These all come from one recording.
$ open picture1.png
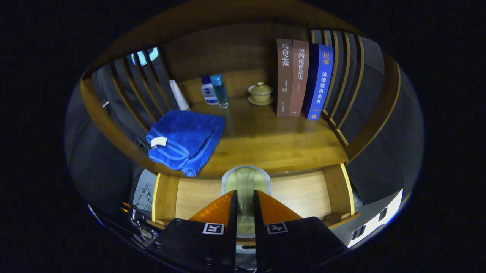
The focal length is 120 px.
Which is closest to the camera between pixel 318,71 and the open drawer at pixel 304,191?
pixel 318,71
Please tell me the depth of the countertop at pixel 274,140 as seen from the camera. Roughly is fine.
12 in
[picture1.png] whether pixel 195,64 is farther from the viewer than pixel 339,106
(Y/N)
Y
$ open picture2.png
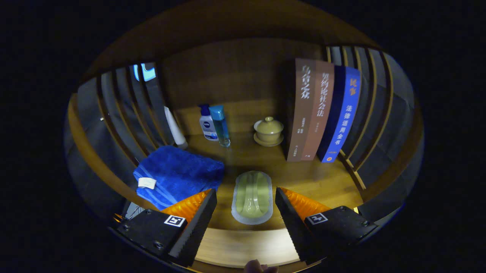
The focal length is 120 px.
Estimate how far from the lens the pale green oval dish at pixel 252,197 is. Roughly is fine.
7 in
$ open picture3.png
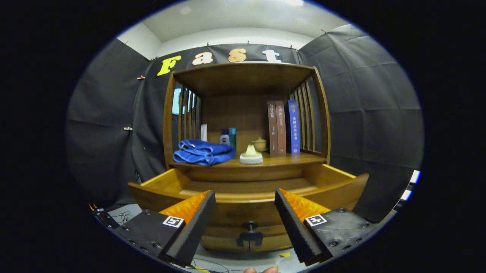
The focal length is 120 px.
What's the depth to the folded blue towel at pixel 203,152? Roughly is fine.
15 in
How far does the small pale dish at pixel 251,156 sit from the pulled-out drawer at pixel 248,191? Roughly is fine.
5 in
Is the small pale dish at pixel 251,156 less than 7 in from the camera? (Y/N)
N
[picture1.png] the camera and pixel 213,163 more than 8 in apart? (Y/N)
Y
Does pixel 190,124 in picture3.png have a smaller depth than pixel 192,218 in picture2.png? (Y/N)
N
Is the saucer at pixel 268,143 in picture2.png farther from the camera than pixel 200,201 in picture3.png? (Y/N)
Y
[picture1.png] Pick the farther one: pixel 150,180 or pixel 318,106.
pixel 150,180
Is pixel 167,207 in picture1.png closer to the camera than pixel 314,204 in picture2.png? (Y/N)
N
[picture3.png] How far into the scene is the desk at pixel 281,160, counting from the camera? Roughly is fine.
15 in
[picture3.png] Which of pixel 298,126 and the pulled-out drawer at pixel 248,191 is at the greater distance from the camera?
pixel 298,126
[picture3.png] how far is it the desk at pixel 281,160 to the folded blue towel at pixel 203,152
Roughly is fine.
10 in
